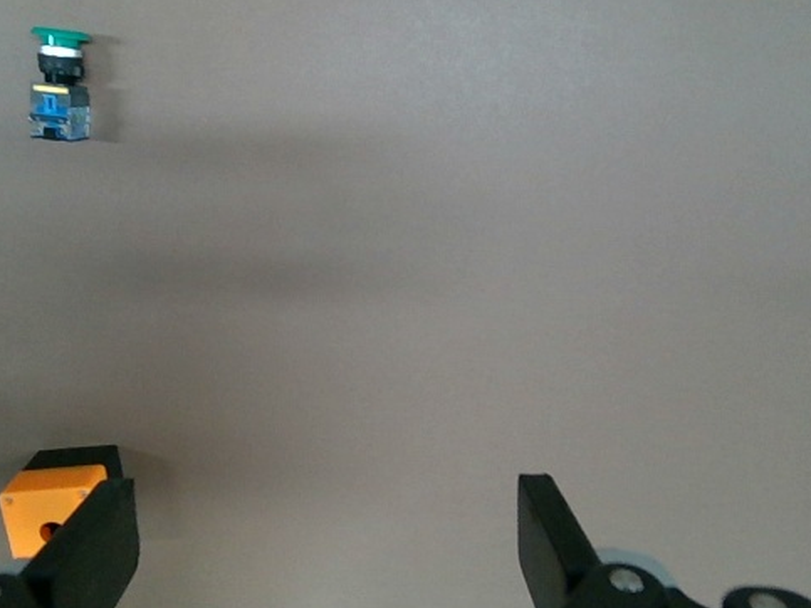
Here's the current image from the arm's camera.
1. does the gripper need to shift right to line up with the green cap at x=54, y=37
Nope
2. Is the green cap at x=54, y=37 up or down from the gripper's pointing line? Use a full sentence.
In the gripper frame, pointing straight at the green cap at x=54, y=37 requires the gripper to move up.
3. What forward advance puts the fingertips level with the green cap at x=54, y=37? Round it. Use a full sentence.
Along the gripper's pointing direction, the green cap at x=54, y=37 lies ahead of the fingertips by 31 centimeters.
